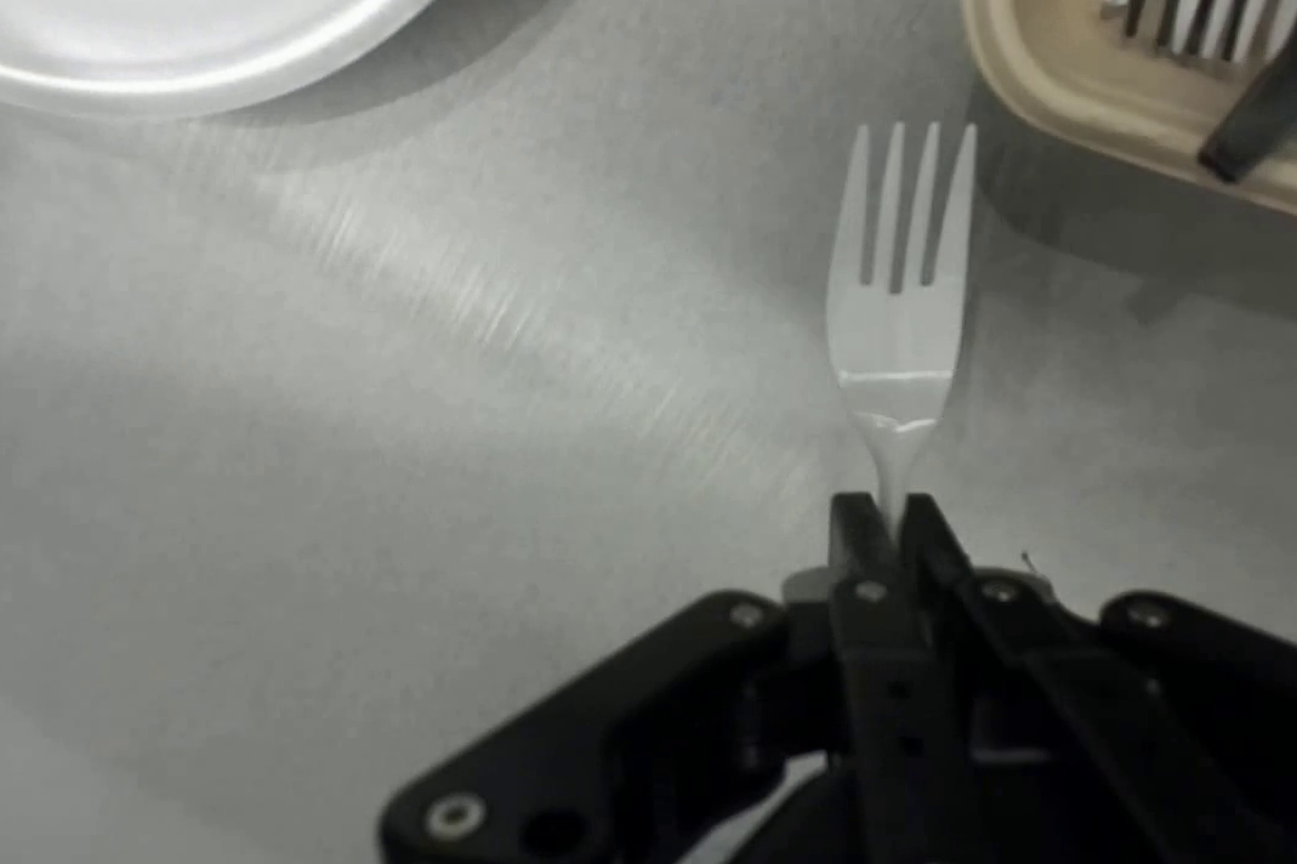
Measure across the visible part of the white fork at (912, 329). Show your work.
True size ≈ 2.9 cm
Endpoints: (828, 321), (961, 335)
Apparent size = √((961 - 828)² + (335 - 321)²) = 134 px
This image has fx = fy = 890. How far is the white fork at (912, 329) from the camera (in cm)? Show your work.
Depth = focal length · true size / apparent size = 890 · 2.9 / 134 = 19.3 cm
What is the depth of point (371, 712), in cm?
27.0
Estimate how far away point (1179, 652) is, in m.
0.11
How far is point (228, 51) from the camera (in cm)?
18.3
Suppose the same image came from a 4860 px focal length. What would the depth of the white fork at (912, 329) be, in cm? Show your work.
Depth = focal length · true size / apparent size = 4860 · 2.9 / 134 = 105.2 cm
